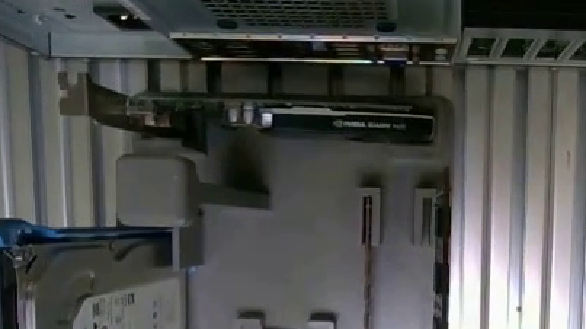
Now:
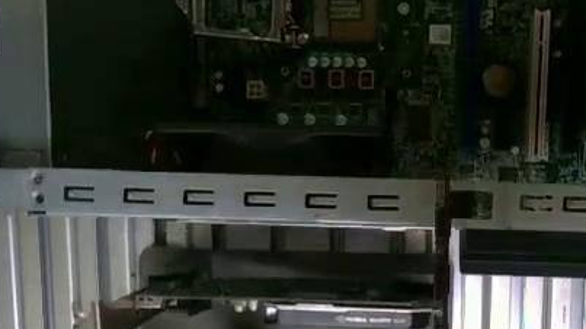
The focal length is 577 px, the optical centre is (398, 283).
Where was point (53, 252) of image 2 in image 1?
[43, 100]
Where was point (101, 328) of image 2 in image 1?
[88, 103]
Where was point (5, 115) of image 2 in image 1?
out of view
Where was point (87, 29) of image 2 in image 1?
out of view
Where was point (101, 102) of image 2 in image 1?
out of view
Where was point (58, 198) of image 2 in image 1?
out of view
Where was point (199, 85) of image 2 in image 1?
out of view
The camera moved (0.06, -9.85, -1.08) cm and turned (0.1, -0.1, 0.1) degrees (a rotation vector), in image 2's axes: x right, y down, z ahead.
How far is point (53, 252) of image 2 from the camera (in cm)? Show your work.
In image 1: (43, 100)
Lens distortion: small
Corrected for the turn = (43, 100) rotated by (-0.1, 0.1, -0.1) degrees = (44, 102)
Shift in y = 102 - 252 = -150 px
Pixels from centre = 102 - 283 = -181 px
Depth = (focal length · move down - pixels from centre · move ahead) / shift = (577 · (-9.85) - (-181) · (-1.08)) / (-150) = (-5683.45 - 195.48) / (-150) = -5878.93 / (-150) = 39.2 cm
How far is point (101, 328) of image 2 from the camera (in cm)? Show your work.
In image 1: (88, 103)
Lens distortion: small
Corrected for the turn = (88, 103) rotated by (-0.1, 0.1, -0.1) degrees = (89, 105)
Shift in y = 105 - 328 = -223 px
Pixels from centre = 105 - 283 = -178 px
Depth = (focal length · move down - pixels from centre · move ahead) / shift = (577 · (-9.85) - (-178) · (-1.08)) / (-223) = (-5683.45 - 192.24) / (-223) = -5875.69 / (-223) = 26.3 cm
